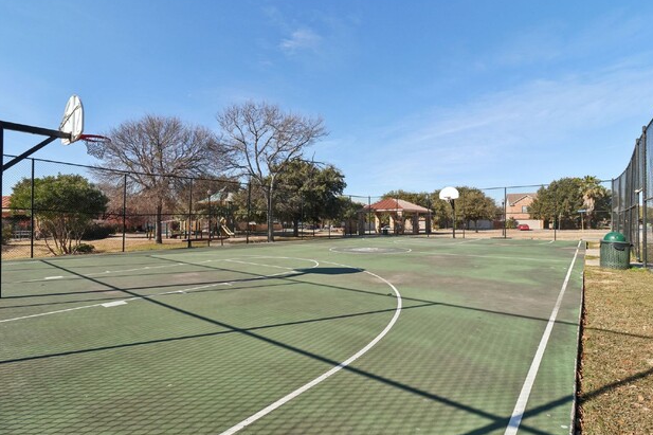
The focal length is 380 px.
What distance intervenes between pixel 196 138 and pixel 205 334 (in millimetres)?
29521

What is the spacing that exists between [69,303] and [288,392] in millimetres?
6212

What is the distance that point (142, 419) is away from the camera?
3.16 meters

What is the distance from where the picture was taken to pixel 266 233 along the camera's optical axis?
1902 inches

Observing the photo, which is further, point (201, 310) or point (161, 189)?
point (161, 189)

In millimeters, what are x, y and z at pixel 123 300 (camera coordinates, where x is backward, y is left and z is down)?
(-7898, 4264, 1733)

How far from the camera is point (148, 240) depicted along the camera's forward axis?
35.5 m

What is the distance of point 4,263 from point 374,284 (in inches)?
580

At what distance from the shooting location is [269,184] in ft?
114

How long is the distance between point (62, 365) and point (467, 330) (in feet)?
17.5

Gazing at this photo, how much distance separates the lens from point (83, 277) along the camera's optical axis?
10.9 meters

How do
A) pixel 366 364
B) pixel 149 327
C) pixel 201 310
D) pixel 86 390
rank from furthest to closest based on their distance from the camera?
pixel 201 310 → pixel 149 327 → pixel 366 364 → pixel 86 390

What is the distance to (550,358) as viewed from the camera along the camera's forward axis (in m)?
4.60

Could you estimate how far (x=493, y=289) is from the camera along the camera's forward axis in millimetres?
9093

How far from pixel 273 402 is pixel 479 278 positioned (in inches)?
342

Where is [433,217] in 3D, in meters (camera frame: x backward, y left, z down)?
(-73.09, -20.66, 0.00)

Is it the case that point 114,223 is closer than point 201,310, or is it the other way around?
point 201,310

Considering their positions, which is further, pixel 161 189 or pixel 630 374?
pixel 161 189

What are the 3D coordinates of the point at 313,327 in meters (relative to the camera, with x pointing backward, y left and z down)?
(-5.89, 0.20, 1.72)

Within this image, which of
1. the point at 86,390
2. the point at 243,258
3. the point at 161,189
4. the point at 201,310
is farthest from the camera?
the point at 161,189

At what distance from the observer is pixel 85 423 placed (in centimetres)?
309

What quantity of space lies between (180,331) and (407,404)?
12.1ft

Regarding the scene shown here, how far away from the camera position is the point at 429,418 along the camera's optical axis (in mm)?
3191
